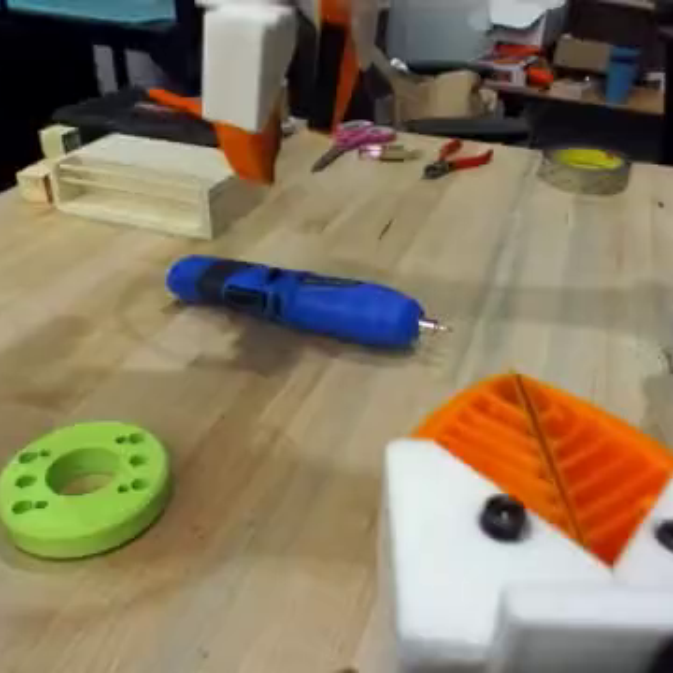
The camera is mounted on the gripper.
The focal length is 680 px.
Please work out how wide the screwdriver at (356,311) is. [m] Around 0.042 meters, I'd say.
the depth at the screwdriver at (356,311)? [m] Estimated at 0.485 meters.
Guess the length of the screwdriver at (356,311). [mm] Best guess, 219 millimeters.
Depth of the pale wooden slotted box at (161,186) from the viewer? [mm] I'd estimate 665 millimeters.
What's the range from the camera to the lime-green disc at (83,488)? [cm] The lime-green disc at (83,488) sits about 37.7 centimeters away.
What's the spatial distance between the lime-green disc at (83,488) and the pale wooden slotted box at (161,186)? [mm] Straight line: 374 millimeters.
